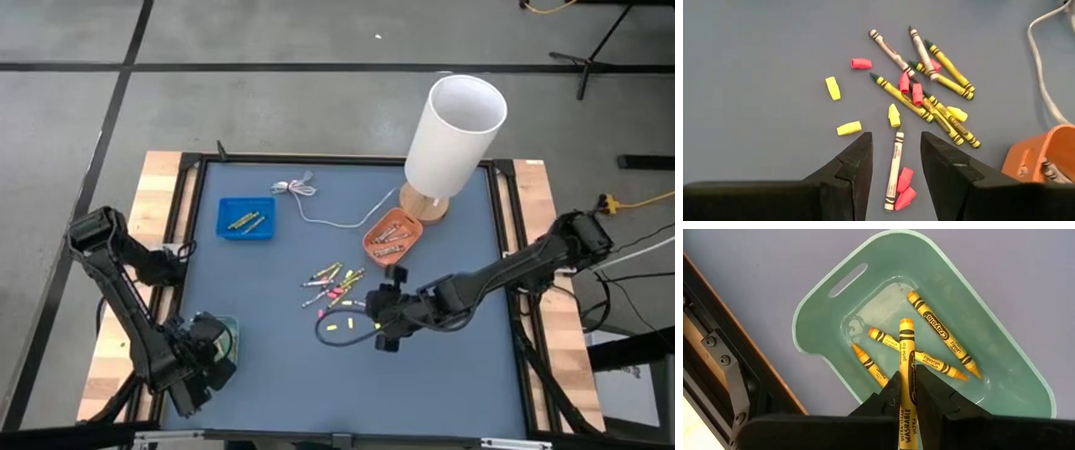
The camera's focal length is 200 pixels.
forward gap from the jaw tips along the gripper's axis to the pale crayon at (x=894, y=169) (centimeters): 7
